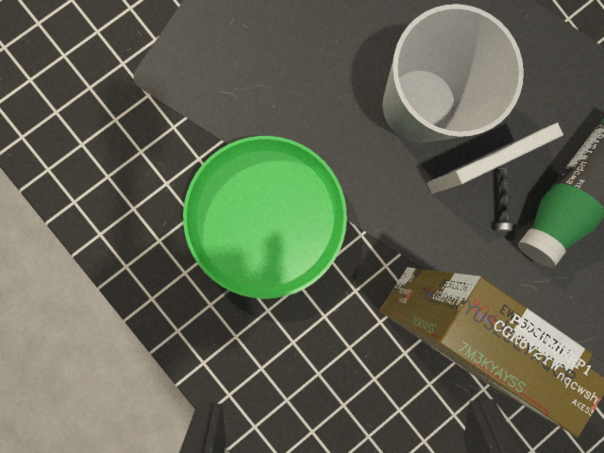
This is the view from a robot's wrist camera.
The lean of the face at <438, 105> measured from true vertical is 90°.
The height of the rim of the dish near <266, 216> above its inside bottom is 0.021 m.
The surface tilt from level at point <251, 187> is 0°.
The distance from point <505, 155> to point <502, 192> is 0.060 m.
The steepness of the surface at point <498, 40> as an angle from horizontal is 80°.
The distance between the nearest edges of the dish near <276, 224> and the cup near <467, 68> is 0.058 m.
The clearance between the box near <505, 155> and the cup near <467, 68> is 0.018 m.
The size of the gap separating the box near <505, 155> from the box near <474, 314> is 0.061 m.
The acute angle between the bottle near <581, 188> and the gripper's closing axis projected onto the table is 50°.
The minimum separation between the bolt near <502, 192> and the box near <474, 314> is 0.063 m.
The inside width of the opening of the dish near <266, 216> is 0.111 m.
